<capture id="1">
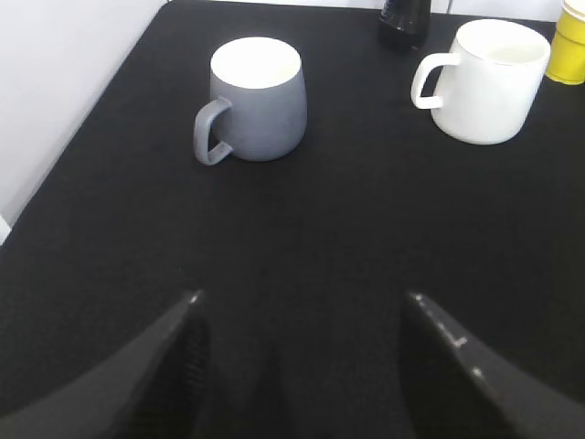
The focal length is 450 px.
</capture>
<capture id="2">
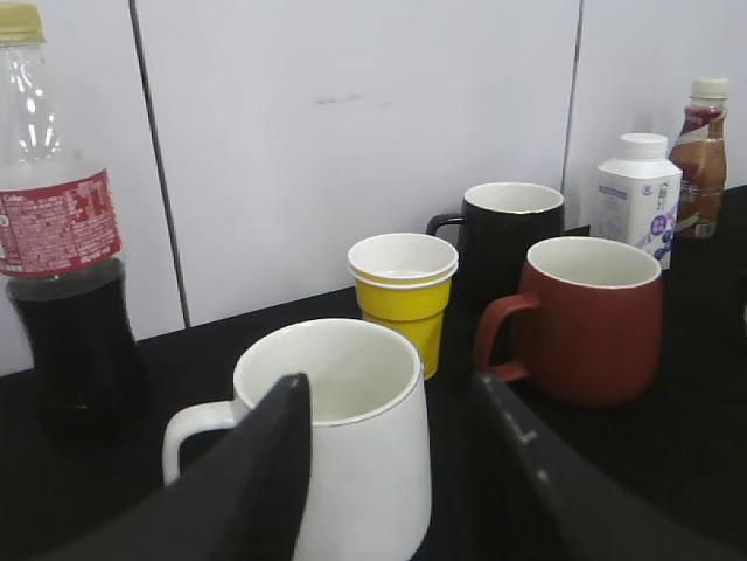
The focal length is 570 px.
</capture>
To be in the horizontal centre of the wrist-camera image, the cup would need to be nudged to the left.
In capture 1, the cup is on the right.
